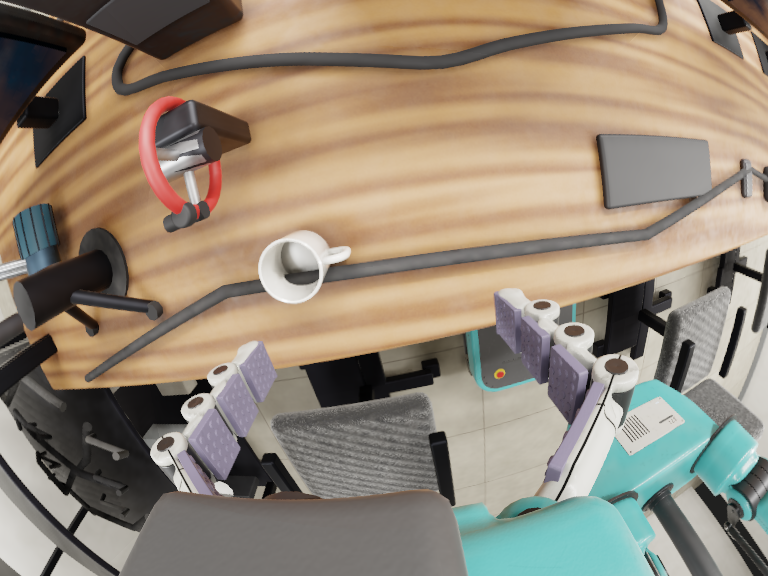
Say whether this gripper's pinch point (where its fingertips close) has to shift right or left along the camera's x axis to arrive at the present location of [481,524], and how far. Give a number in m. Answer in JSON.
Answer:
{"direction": "right", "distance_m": 0.017}

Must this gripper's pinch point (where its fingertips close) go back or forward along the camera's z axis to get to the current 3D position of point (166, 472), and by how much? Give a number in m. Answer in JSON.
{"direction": "back", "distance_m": 0.076}

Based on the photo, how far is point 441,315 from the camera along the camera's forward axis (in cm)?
51.7

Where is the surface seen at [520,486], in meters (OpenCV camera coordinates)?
(1.033, 1.502, 1.830)

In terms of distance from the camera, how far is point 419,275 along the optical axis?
49.3cm

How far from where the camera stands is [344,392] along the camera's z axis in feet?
4.339

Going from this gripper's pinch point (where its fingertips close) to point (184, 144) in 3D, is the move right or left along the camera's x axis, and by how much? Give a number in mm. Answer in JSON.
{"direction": "left", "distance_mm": 215}

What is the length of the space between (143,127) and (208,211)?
129 millimetres

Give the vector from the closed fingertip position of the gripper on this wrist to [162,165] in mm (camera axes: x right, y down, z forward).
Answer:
(-247, -162, 117)

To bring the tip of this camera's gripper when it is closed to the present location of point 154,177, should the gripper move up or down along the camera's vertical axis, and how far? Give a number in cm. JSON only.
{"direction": "up", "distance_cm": 13.0}

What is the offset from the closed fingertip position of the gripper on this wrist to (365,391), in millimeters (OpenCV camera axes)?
(-77, 420, 1121)

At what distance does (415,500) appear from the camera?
20mm

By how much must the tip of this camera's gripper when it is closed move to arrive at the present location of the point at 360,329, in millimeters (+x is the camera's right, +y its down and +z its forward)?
(-38, 47, 375)

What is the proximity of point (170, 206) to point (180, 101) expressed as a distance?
13.6cm

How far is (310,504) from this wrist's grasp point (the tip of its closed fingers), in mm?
127

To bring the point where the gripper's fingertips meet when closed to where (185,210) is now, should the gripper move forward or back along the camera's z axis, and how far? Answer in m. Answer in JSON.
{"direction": "forward", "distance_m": 0.118}

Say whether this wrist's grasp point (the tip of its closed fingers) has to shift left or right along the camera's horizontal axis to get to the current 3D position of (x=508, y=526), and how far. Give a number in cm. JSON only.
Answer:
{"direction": "right", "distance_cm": 2.0}

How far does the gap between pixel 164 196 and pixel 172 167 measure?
58 millimetres

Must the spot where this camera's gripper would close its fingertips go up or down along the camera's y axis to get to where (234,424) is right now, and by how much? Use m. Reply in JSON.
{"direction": "down", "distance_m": 0.031}

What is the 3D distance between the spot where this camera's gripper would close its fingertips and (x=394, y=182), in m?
0.349
